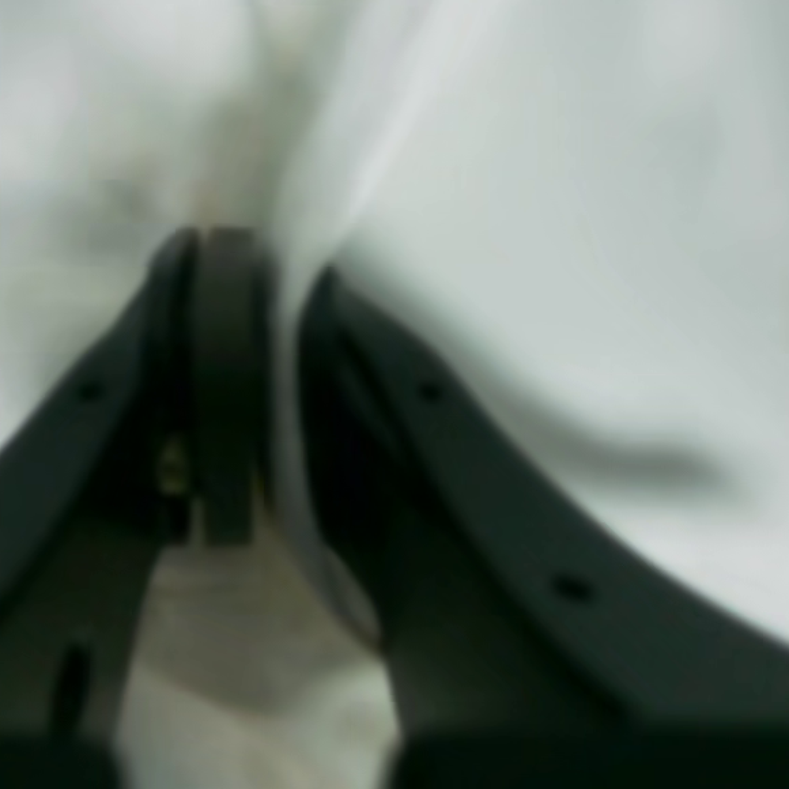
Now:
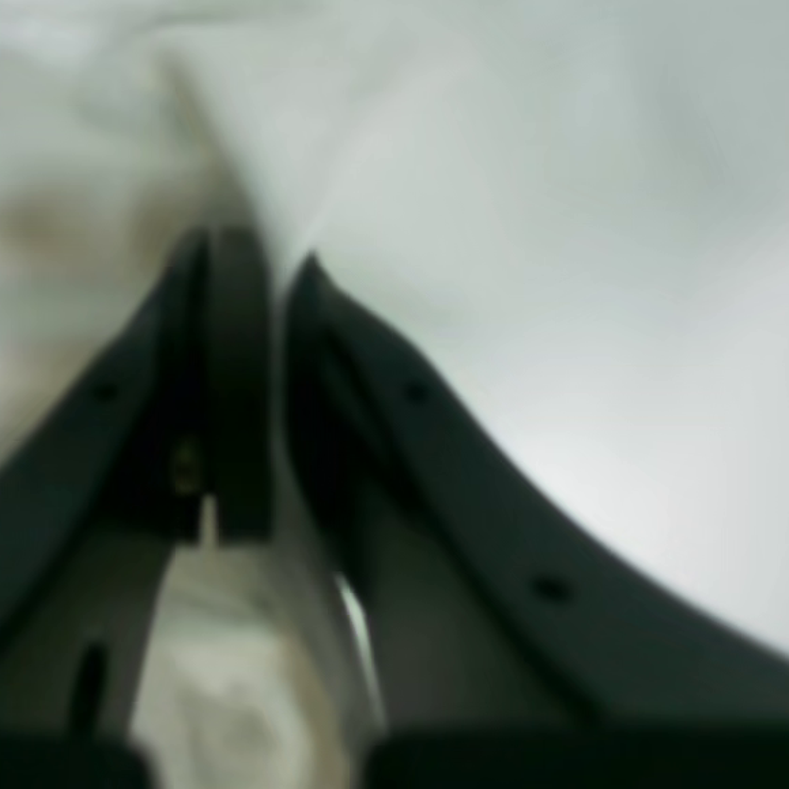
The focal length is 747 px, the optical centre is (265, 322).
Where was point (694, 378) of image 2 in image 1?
out of view
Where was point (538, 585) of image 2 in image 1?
on the gripper
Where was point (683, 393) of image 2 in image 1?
out of view
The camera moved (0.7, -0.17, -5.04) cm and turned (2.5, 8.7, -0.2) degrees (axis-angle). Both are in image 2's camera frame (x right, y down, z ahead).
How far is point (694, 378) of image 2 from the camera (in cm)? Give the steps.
Match in image 1: out of view, so can't triangulate
Depth by eye ≈ 17.2 cm
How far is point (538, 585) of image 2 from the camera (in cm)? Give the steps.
Match in image 1: it moves with the camera, so can't triangulate
Depth by eye ≈ 6.0 cm
